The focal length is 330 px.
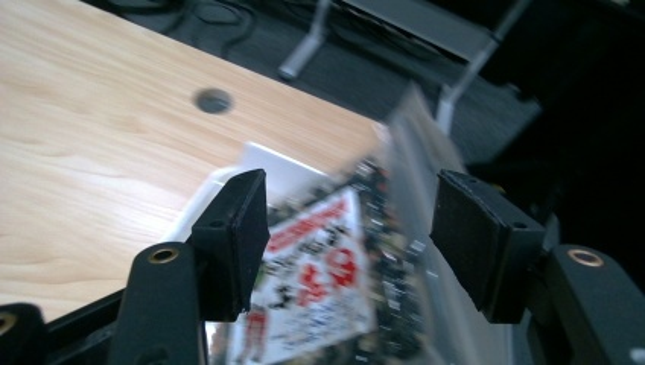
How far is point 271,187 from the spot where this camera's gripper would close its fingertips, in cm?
28.4

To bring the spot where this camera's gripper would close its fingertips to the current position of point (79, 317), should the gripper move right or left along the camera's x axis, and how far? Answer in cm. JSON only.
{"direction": "left", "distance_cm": 5.4}

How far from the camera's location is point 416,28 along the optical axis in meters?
1.429

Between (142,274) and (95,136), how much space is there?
1.256 ft

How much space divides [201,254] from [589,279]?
0.075m

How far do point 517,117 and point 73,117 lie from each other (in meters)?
1.876

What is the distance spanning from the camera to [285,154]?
0.419 metres

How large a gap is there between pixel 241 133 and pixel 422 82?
57.01 inches

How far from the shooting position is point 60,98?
1.252ft

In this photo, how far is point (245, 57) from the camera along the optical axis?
143.6 centimetres

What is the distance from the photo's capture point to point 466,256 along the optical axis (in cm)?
8.4

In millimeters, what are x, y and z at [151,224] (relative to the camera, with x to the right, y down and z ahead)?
(-170, 42, 328)

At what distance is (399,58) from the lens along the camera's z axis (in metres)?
1.732

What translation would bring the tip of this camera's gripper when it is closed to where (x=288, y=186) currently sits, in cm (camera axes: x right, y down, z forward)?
(-4.9, -0.2, 28.2)

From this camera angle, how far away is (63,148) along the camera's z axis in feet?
1.143

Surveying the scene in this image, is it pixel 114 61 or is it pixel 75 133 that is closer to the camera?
pixel 75 133

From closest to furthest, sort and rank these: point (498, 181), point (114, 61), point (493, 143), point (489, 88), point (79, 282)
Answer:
point (79, 282), point (114, 61), point (498, 181), point (493, 143), point (489, 88)

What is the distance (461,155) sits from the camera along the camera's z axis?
1.422 m

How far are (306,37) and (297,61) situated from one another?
0.247m

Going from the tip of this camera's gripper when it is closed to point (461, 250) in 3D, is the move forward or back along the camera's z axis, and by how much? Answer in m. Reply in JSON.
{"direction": "back", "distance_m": 0.026}

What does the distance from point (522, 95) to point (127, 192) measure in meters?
1.999

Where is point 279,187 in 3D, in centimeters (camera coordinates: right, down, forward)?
(-5.0, 0.7, 39.0)

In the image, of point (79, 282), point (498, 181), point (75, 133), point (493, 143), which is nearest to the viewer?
point (79, 282)

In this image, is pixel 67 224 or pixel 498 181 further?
pixel 498 181

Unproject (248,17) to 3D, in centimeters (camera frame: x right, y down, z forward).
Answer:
(-35.6, -80.2, 160.2)

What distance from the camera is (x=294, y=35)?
1615 mm

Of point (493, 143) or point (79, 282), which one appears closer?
point (79, 282)
